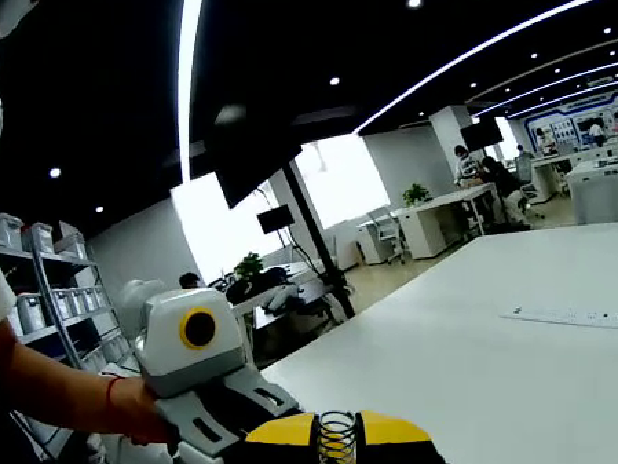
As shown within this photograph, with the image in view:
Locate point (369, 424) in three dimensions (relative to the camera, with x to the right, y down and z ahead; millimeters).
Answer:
(19, 64, 80)

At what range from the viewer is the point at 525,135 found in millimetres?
5269

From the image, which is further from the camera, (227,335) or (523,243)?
(523,243)

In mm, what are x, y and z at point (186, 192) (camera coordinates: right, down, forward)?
(-2014, -706, 4471)

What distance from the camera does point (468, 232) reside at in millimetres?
3932

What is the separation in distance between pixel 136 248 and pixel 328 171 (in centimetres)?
361.2

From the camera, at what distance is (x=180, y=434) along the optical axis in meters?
0.124

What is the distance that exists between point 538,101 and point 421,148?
332.9 centimetres

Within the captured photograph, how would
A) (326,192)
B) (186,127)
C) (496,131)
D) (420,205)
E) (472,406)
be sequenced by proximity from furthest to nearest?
(326,192), (420,205), (496,131), (186,127), (472,406)

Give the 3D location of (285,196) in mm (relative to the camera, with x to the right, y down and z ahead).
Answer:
(-403, -617, 4951)

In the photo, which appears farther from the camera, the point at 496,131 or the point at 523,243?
the point at 496,131

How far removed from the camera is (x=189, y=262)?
4301 millimetres

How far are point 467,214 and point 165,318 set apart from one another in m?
4.295

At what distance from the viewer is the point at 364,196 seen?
548.9 cm

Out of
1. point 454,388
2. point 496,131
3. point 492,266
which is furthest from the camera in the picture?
point 496,131

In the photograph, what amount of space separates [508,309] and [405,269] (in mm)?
3525

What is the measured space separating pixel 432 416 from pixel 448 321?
28.8 centimetres

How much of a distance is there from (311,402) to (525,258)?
707 mm

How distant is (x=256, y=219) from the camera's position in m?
4.392

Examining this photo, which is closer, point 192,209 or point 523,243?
point 523,243

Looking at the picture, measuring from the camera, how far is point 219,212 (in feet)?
15.022

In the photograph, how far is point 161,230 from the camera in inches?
167.88

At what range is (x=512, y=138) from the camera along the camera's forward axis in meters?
5.357
